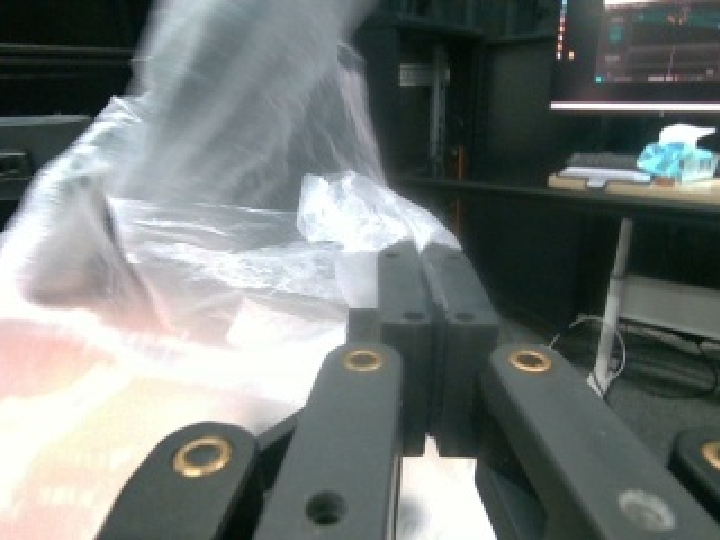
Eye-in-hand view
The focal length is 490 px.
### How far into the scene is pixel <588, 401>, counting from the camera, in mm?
~63 mm

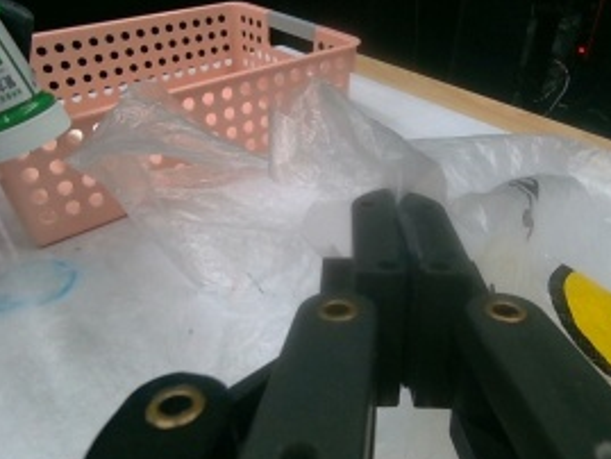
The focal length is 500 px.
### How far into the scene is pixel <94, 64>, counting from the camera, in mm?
~488 mm

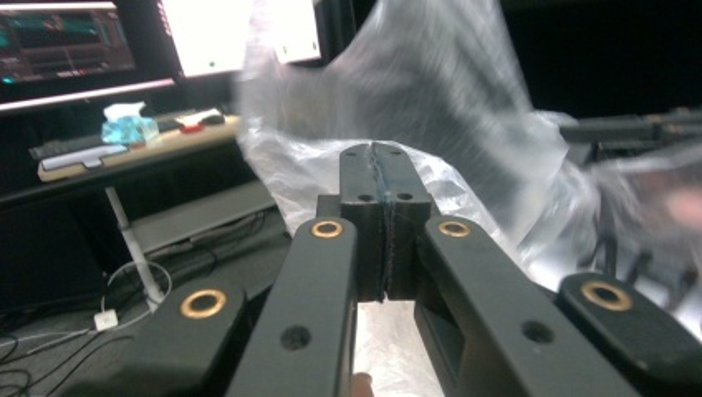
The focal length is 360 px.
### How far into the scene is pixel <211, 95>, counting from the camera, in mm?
~1646 mm

